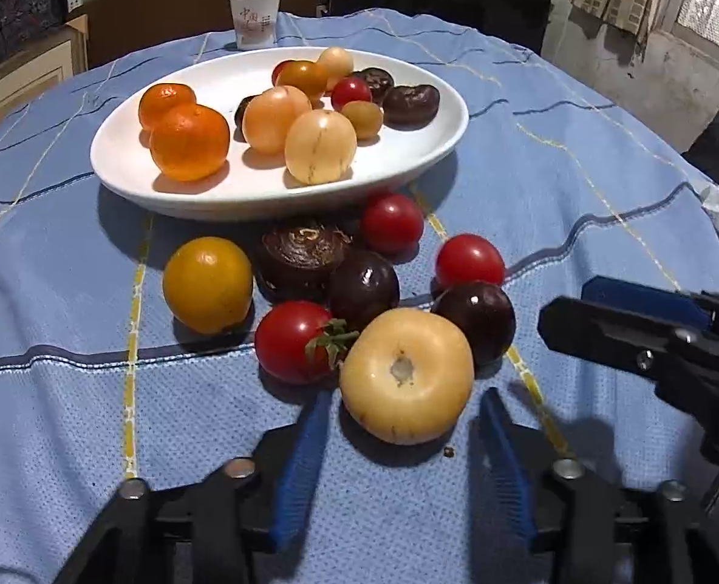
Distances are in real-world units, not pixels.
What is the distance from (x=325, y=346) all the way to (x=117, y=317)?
0.350ft

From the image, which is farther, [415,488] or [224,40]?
[224,40]

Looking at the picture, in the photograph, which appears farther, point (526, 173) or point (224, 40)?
point (224, 40)

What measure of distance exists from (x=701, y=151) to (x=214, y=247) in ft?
4.564

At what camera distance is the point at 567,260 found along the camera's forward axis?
7.09 inches

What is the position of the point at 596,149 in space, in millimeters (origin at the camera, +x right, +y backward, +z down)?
(210, -272, -133)

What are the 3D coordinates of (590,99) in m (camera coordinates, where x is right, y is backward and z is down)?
(0.282, -0.359, -0.249)

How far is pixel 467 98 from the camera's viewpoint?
0.314 metres

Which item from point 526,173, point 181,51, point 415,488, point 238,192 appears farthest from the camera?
point 181,51

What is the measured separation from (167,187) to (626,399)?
259 millimetres

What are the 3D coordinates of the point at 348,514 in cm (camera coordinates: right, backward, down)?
(-0.5, -10.4, 7.0)

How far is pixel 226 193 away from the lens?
0.623 feet

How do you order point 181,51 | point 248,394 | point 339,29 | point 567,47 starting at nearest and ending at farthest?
point 248,394
point 181,51
point 339,29
point 567,47

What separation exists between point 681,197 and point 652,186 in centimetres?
3.1

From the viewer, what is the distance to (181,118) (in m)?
0.167

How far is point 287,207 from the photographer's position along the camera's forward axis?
0.152 m

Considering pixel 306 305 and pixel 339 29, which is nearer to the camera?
pixel 306 305

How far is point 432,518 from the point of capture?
10.3 centimetres

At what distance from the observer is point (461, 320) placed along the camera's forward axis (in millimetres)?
124

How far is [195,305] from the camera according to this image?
12.6 cm

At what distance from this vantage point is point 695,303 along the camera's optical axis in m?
0.106

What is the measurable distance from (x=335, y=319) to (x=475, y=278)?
0.061m
